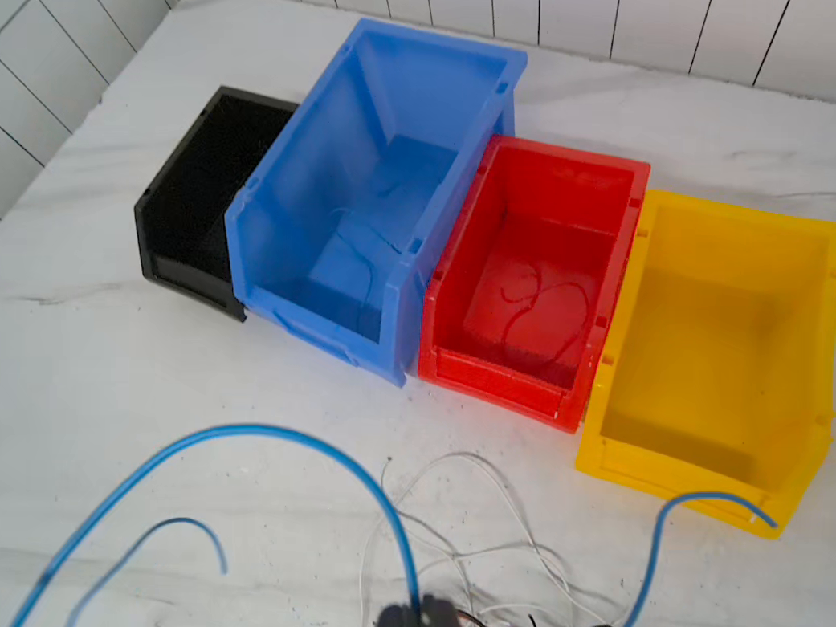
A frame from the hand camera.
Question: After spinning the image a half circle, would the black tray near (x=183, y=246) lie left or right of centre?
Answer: right

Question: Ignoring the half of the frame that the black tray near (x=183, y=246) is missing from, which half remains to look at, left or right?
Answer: left

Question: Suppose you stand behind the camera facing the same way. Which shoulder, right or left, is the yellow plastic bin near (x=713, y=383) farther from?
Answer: left

